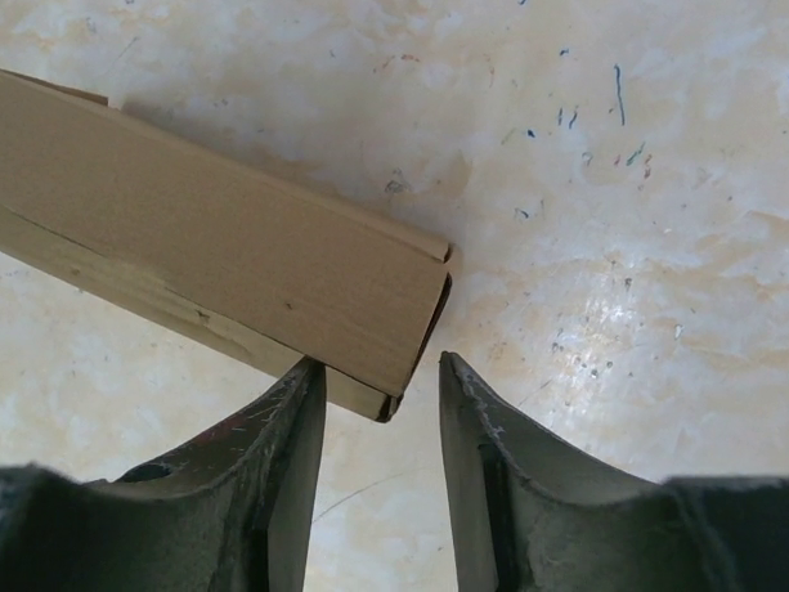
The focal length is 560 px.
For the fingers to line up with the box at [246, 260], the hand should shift 35 mm to the left.
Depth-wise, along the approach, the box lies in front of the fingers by 18 mm.
